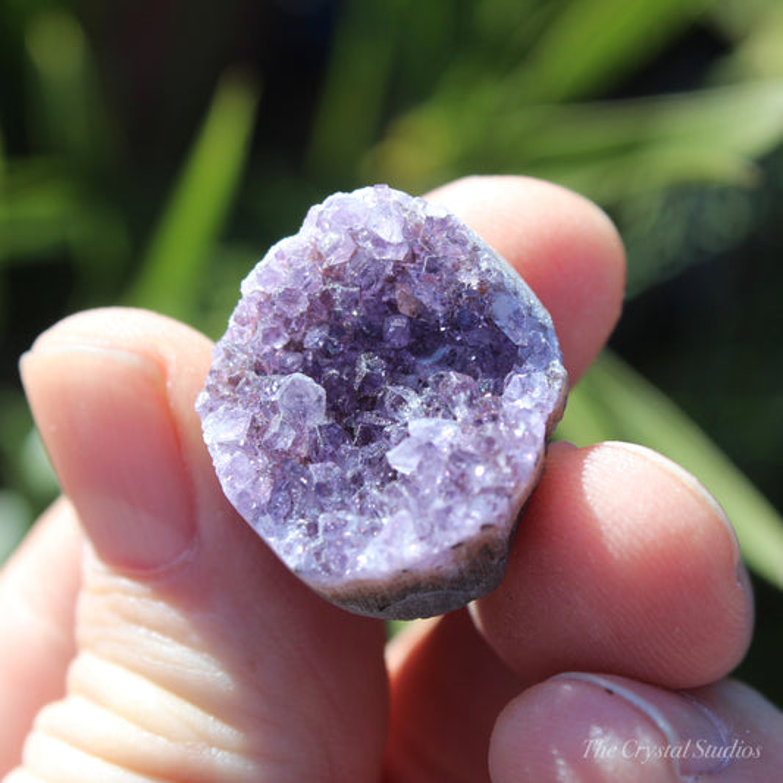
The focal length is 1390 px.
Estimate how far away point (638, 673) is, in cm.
10.7
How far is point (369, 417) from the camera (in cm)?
10.0
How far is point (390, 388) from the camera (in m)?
0.101
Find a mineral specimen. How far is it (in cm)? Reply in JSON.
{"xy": [385, 403], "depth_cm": 10.0}
